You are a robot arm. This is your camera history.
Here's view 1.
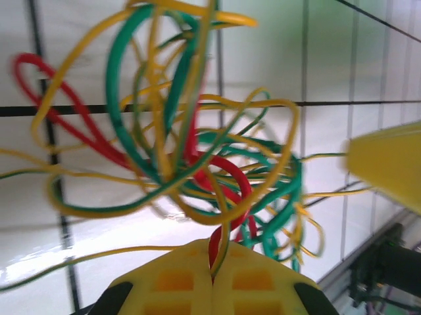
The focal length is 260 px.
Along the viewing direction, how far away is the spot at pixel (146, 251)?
149 millimeters
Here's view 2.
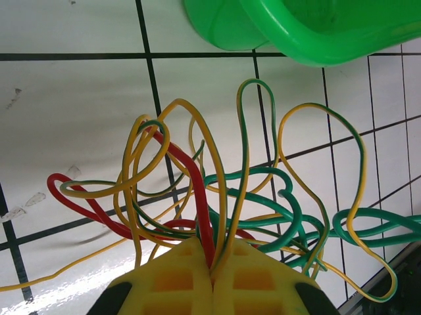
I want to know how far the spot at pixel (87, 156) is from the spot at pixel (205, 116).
91 millimeters
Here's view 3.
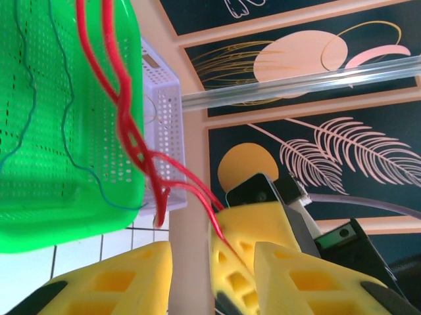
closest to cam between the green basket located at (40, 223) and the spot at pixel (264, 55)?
the green basket located at (40, 223)
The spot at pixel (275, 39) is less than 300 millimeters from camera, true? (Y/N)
N
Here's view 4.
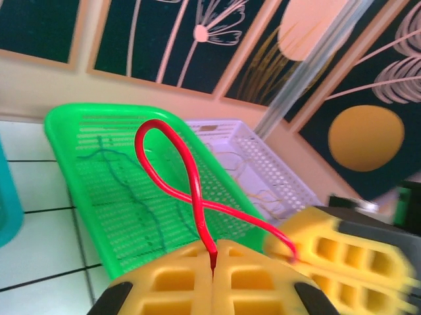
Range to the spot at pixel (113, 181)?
468 millimeters
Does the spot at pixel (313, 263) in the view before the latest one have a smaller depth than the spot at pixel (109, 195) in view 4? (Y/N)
Y
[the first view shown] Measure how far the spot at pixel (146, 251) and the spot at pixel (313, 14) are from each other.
235 millimeters
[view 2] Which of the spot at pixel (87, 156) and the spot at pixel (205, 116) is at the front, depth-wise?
the spot at pixel (87, 156)
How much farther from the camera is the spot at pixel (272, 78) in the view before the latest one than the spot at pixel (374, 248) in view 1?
400 millimeters
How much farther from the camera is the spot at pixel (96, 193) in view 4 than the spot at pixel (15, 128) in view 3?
123 millimeters
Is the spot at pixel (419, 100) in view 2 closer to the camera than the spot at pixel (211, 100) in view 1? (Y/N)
N
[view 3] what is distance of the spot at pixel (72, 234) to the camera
259 millimeters
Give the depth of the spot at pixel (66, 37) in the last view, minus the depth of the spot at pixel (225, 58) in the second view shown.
225 millimeters
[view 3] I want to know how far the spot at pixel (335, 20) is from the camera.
584 millimeters
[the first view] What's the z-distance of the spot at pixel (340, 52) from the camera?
267 millimeters
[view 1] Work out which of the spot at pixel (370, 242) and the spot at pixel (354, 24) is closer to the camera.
the spot at pixel (354, 24)
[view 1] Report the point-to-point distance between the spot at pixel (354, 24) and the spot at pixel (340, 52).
44 millimeters
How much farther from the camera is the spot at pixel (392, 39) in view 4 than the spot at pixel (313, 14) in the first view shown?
406 millimeters
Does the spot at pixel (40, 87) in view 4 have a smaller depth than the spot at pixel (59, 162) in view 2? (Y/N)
N
